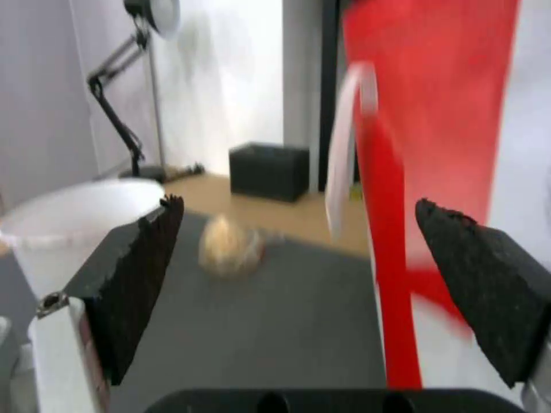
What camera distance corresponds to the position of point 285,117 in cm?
84.8

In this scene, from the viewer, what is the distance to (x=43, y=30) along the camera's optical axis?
104.9 centimetres

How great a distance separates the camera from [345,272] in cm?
51.9

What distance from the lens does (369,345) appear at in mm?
382

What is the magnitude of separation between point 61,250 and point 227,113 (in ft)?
2.068

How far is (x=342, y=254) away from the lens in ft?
1.872

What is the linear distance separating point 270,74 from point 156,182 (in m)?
0.448

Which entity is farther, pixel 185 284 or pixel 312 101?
pixel 312 101

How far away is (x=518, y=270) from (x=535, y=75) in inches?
4.57

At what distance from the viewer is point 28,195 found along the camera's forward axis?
104.3 centimetres

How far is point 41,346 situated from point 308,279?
1.515 feet

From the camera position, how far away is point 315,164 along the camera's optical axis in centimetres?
101.0

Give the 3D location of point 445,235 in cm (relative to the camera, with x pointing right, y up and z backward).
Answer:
(6.3, -0.8, -10.3)

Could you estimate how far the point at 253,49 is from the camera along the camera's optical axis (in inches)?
32.60

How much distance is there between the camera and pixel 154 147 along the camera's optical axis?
1087mm

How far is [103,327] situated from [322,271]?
0.472 meters

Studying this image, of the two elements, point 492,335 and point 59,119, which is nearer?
point 492,335

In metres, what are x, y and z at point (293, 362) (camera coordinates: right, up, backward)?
(0.022, -0.152, -0.365)

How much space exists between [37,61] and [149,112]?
44.2 centimetres

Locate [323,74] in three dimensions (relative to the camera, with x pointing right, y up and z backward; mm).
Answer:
(149, 309, -867)

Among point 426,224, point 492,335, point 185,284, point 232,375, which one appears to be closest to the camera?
point 492,335

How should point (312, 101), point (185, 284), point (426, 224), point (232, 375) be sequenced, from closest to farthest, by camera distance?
point (426, 224) < point (232, 375) < point (185, 284) < point (312, 101)

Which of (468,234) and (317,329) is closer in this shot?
(468,234)
